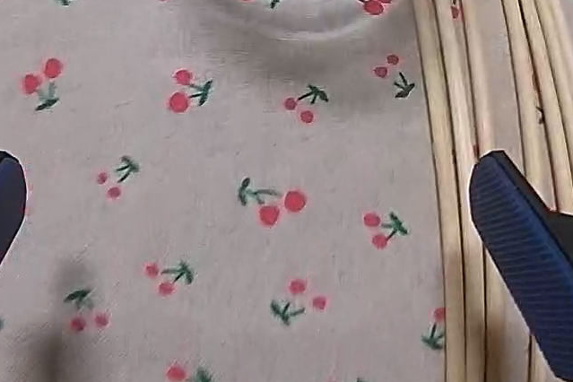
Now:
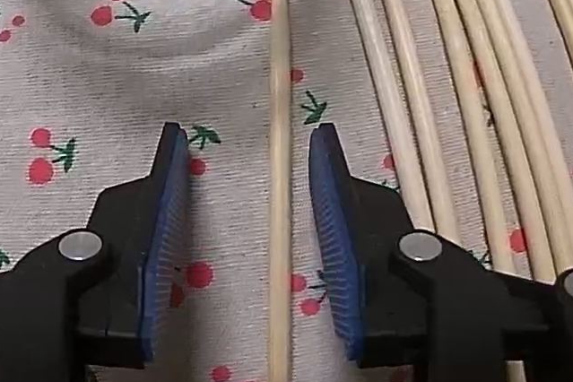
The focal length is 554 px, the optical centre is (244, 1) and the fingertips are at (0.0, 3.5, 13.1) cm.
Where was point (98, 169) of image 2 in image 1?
[226, 106]
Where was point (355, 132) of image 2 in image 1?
[431, 109]
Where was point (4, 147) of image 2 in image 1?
[150, 80]
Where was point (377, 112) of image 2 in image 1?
[447, 97]
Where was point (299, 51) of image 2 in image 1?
[398, 42]
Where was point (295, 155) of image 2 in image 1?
[384, 119]
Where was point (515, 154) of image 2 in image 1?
[558, 150]
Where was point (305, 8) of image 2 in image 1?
[404, 11]
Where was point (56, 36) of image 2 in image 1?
[206, 2]
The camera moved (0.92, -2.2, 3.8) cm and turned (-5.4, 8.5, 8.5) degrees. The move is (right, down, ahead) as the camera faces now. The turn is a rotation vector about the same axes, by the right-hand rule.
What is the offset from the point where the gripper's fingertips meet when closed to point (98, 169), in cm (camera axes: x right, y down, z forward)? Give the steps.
Match in image 1: (226, 106)
Lens distortion: large, but it mostly cancels out here
Without the rotation = (226, 106) rotated by (5.4, -8.5, -8.5) degrees = (156, 61)
Parallax in y = 61 - 169 = -108 px
Pixels from centre = 61 - 1 = 60 px
Depth = (focal length * move down - pixels from centre * move ahead) / parallax = (554 * (-2.2) - 60 * 3.8) / (-108) = (-1218.8 - 228) / (-108) = -1446.8 / (-108) = 13.4 cm
Right of the camera: about -3.7 cm
Down from the camera: about 4.3 cm
Offset = (right, down, depth) - fingertips = (-3.7, 4.3, 13.4) - (0.0, 3.5, 13.1) = (-3.7, 0.8, 0.3) cm
Between the fingers? maybe
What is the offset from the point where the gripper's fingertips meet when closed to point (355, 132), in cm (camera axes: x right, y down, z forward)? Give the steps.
Match in image 1: (431, 109)
Lens distortion: large, but it mostly cancels out here
Without the rotation = (431, 109) rotated by (5.4, -8.5, -8.5) degrees = (351, 31)
Parallax in y = 31 - 132 = -101 px
Pixels from centre = 31 - 1 = 30 px
Depth = (focal length * move down - pixels from centre * move ahead) / parallax = (554 * (-2.2) - 30 * 3.8) / (-101) = (-1218.8 - 114) / (-101) = -1332.8 / (-101) = 13.2 cm
Right of the camera = (x - centre x) * depth / focal length = (355 - 244) * 13.2 / 554 = 2.6 cm
Down from the camera = (y - centre y) * depth / focal length = (132 - 1) * 13.2 / 554 = 3.1 cm
Offset = (right, down, depth) - fingertips = (2.6, 3.1, 13.2) - (0.0, 3.5, 13.1) = (2.6, -0.4, 0.1) cm
Between the fingers? maybe
